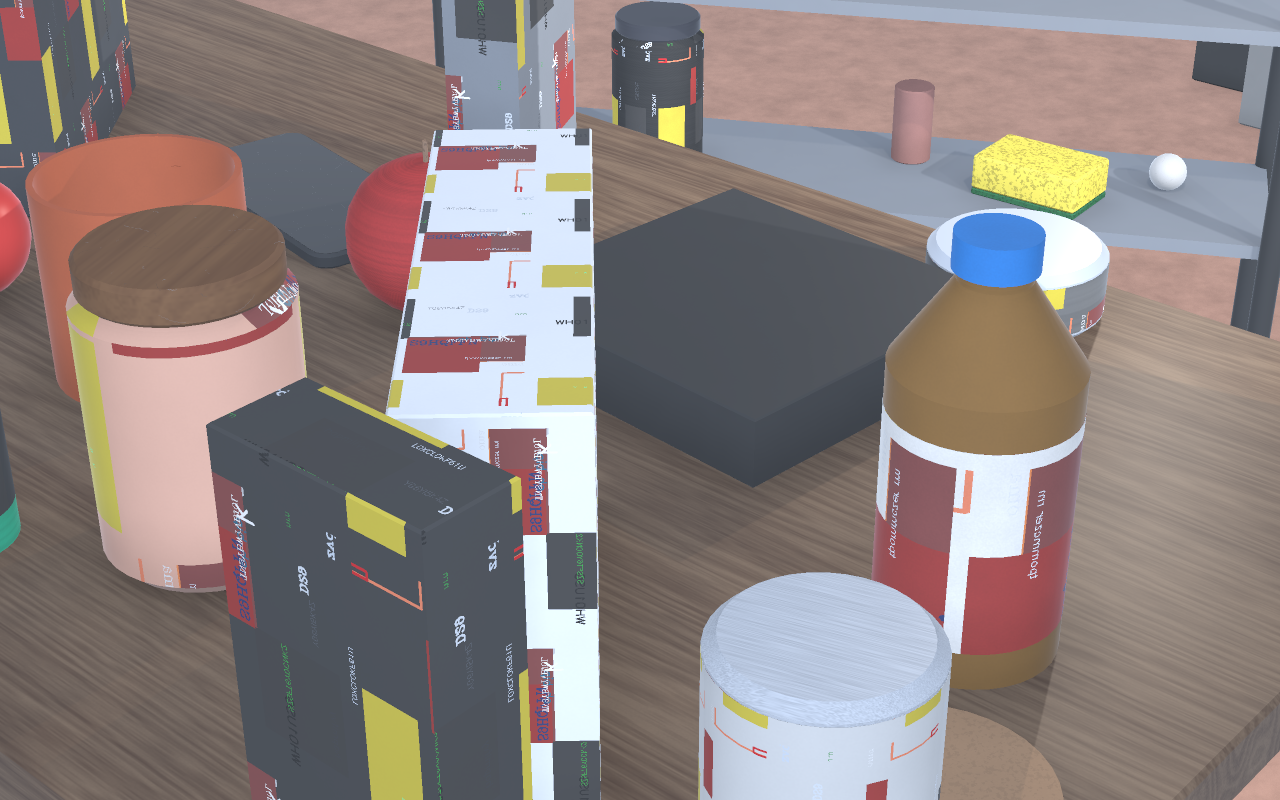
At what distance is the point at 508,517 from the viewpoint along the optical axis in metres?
0.511

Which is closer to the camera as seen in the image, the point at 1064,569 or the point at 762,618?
the point at 762,618

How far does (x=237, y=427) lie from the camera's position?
0.531m

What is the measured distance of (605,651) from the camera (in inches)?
28.96

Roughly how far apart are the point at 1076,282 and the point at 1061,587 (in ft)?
0.821

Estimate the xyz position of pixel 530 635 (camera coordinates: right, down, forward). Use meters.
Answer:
(-0.032, 0.069, 0.594)

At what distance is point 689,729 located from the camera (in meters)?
0.696

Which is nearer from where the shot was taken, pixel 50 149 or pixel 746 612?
pixel 746 612

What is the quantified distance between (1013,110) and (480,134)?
316.8 centimetres

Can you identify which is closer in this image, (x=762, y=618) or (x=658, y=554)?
(x=762, y=618)

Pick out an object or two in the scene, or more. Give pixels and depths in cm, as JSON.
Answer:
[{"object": "box", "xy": [749, 331], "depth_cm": 88.5}, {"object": "bottle", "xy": [984, 456], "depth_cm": 66.9}]

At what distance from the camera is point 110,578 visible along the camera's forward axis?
2.550 feet

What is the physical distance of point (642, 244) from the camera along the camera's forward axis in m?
0.963

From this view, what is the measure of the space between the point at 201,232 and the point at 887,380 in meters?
0.257

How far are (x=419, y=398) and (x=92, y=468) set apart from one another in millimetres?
243

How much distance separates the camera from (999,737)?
2.249ft

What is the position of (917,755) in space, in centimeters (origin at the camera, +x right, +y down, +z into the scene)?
(7.1, 9.1, 52.5)

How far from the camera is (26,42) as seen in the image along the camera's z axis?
3.365ft
